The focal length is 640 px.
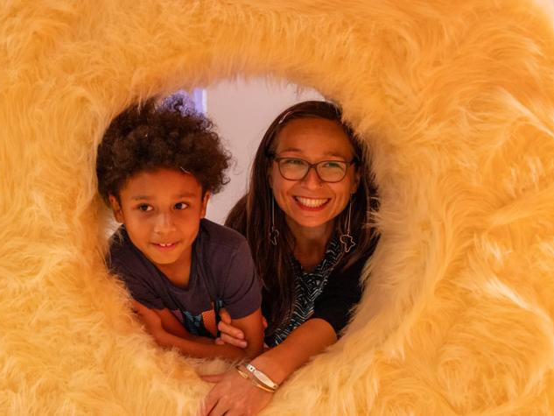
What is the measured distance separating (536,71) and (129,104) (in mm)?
560

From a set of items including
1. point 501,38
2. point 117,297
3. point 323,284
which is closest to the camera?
point 501,38

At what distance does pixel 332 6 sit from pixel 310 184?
1.17ft

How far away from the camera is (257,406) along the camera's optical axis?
3.00 ft

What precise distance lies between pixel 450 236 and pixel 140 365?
18.3 inches

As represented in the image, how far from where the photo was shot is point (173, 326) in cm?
114

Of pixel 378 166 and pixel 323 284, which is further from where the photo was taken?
pixel 323 284

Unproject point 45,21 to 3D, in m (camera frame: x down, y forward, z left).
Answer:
(-0.24, 0.83, 0.30)

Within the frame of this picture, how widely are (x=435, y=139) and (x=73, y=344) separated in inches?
22.2

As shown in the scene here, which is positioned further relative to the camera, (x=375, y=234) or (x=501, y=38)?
(x=375, y=234)

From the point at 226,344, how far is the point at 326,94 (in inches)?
18.8

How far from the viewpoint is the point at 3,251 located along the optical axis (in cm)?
86

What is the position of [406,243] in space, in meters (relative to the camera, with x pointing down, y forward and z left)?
(0.05, 0.90, -0.18)

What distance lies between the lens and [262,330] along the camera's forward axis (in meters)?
1.16

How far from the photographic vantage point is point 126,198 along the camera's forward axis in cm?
104

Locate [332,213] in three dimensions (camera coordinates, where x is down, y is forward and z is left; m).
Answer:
(0.01, 1.16, -0.10)

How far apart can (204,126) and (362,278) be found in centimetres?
38

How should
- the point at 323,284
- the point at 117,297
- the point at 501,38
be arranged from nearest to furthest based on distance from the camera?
the point at 501,38
the point at 117,297
the point at 323,284

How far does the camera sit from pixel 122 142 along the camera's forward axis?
1.01 meters

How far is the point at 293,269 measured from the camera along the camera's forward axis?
1.28m

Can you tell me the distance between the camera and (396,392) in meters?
0.86

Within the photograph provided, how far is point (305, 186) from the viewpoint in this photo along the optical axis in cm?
111
